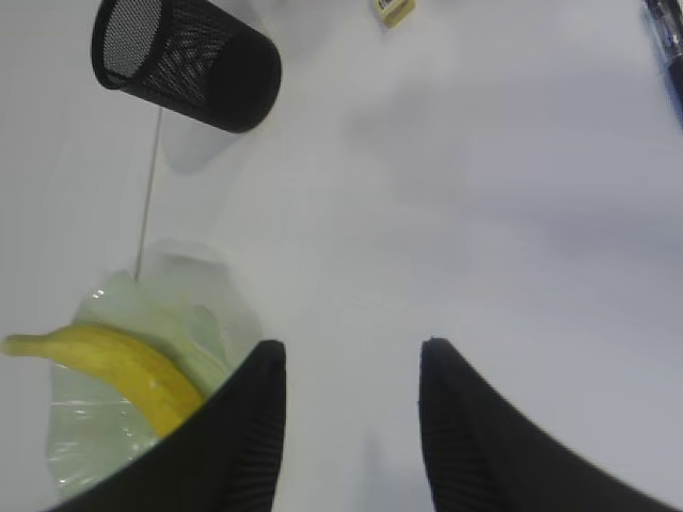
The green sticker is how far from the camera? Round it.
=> Can't see any green sticker
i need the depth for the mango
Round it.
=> Not in view
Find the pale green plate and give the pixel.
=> (203, 310)
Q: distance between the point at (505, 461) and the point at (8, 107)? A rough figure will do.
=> About 779 mm
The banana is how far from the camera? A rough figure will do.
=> About 406 mm
